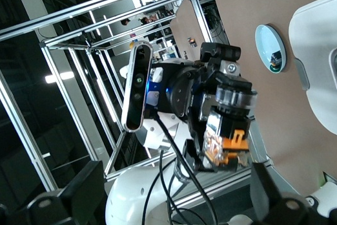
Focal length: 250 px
the switch at (226, 140) lateral side ... right
TCP to the switch at (226, 140) along tool axis (inches) ... 1.5
